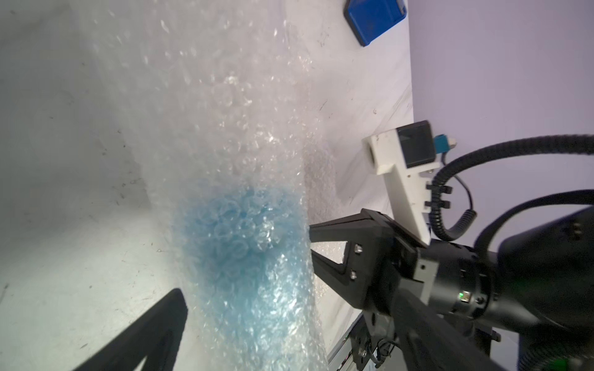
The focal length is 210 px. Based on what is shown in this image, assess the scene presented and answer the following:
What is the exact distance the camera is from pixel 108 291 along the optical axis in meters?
0.132

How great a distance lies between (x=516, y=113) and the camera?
1.407 feet

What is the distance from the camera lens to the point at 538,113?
40.8cm

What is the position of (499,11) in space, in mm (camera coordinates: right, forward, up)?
(418, 422, 327)

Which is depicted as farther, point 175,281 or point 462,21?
point 462,21

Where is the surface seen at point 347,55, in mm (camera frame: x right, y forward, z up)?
(77, 301, 173)

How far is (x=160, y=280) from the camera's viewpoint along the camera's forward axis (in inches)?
5.95

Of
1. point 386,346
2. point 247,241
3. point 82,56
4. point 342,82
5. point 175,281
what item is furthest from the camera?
point 386,346

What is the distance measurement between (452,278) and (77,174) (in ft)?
0.847

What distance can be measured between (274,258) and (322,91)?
22.3cm

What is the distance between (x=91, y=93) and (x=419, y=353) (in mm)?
207

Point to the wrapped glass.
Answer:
(238,244)

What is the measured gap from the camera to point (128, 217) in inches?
5.42

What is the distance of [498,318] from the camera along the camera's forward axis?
160mm

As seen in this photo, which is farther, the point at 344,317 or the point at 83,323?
the point at 344,317

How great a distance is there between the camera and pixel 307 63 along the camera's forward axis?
0.807ft

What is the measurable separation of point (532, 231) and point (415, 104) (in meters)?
0.458

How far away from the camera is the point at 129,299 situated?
0.458 feet
